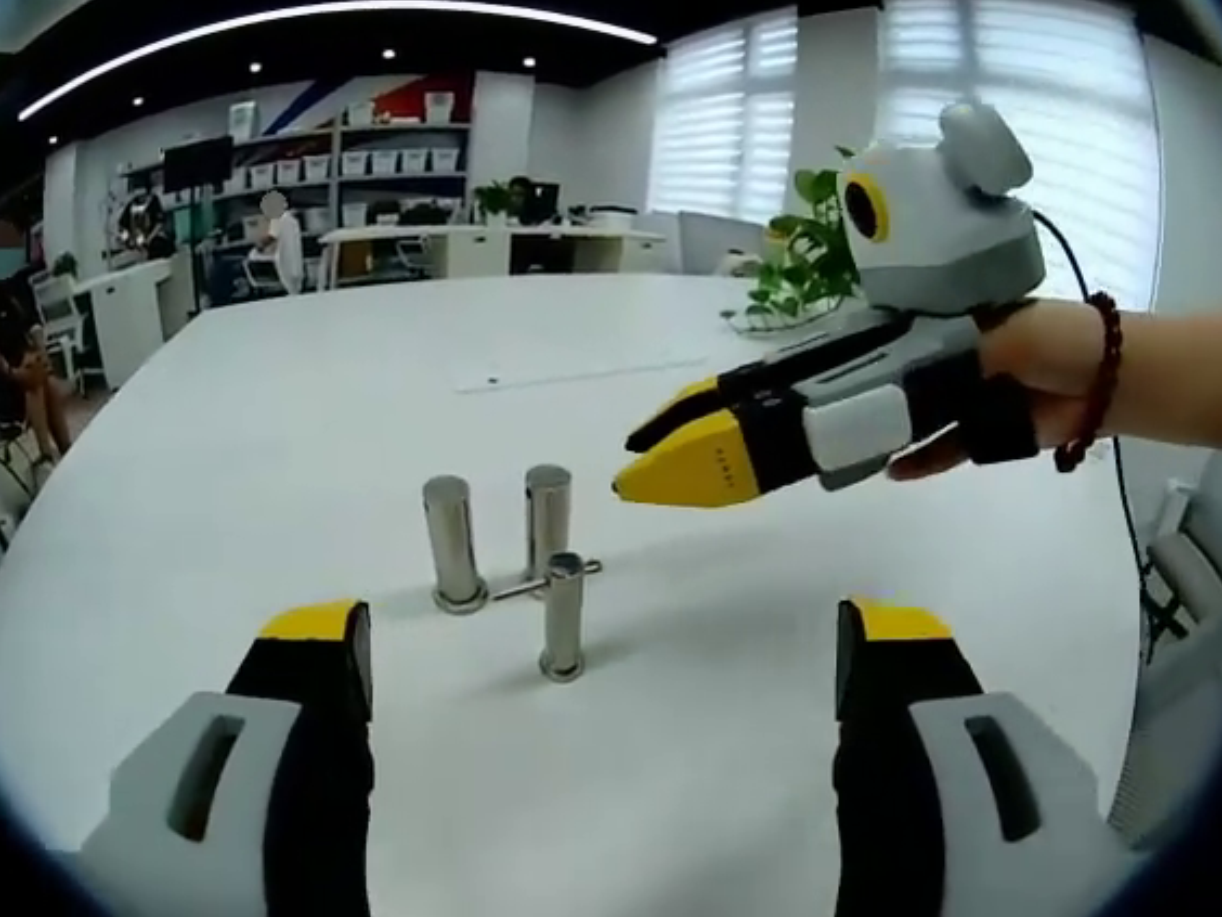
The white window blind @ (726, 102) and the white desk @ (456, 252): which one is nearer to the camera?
the white desk
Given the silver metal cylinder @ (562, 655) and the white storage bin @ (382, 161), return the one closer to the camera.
the silver metal cylinder
